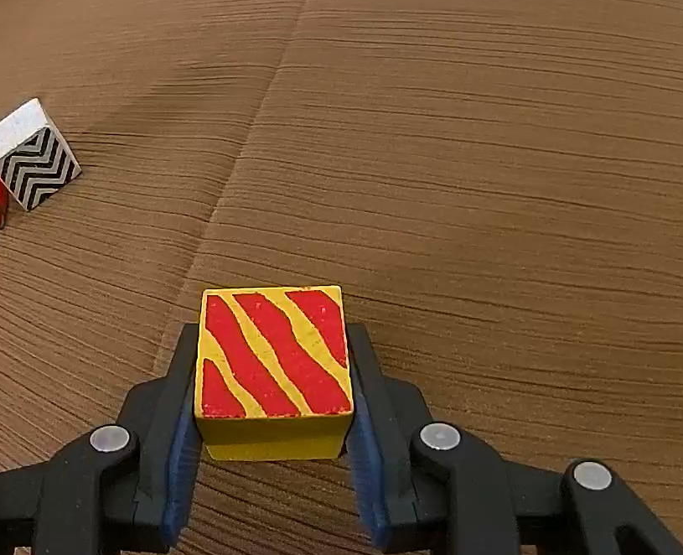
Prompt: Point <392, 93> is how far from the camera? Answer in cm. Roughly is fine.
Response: 18 cm or so.

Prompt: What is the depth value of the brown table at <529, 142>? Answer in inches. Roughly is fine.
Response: Somewhere near 6 in.

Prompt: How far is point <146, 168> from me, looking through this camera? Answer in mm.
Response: Its depth is about 185 mm.

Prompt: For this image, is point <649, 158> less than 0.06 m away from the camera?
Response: No.

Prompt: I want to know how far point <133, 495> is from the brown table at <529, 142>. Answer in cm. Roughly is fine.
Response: ~15 cm

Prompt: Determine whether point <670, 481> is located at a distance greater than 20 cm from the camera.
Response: No.

